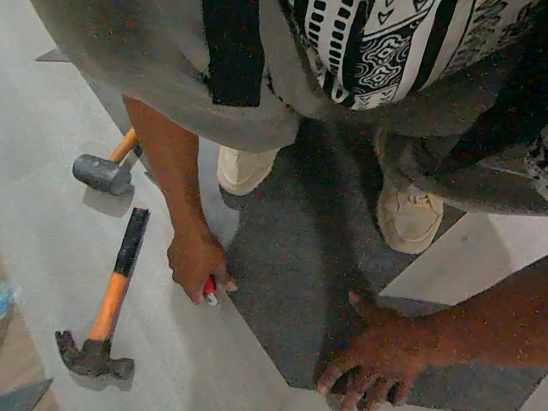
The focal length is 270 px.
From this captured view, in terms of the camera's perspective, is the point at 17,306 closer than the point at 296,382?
No

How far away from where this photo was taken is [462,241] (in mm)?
506

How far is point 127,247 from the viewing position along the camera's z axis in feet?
1.638

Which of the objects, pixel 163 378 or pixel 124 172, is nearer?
pixel 163 378

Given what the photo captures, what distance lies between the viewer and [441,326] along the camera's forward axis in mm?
415

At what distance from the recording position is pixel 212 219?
1.703 ft

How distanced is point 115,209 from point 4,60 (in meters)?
0.696

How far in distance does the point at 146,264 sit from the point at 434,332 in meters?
0.500

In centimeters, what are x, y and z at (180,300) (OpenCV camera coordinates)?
(-17.1, 17.4, 49.3)

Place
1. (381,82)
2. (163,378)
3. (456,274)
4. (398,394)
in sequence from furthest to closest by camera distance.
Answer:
1. (456,274)
2. (163,378)
3. (398,394)
4. (381,82)

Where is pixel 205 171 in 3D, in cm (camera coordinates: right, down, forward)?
(-13.0, -6.4, 51.2)

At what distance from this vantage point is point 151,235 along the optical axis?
52.2cm

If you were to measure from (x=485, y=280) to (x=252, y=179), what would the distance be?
0.447m

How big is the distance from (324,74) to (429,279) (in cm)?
42.9

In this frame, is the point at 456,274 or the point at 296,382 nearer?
the point at 296,382

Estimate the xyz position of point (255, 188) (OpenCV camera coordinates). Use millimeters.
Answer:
(-37, -33, 534)

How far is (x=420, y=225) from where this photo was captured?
47.2 cm

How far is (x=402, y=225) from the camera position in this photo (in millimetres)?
469

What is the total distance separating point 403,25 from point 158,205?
0.497m

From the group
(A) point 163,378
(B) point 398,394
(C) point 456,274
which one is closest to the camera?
(B) point 398,394

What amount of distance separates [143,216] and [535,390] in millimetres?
716

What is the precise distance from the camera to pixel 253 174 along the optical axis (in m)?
0.522

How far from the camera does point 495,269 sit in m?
0.469
